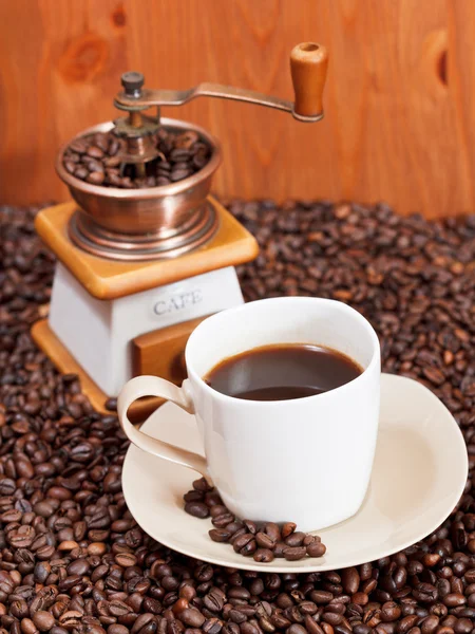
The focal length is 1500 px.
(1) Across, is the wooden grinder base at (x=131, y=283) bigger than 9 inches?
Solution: No
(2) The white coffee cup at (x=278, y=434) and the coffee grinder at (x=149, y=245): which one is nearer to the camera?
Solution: The white coffee cup is nearer.
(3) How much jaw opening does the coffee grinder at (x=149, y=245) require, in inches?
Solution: About 4.5 inches.
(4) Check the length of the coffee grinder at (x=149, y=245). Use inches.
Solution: 8.5 inches, roughly.
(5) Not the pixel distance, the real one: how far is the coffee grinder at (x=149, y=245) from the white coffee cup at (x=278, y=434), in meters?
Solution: Around 0.166 meters.
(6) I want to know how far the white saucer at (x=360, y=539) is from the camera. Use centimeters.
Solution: About 67.5 centimeters from the camera.
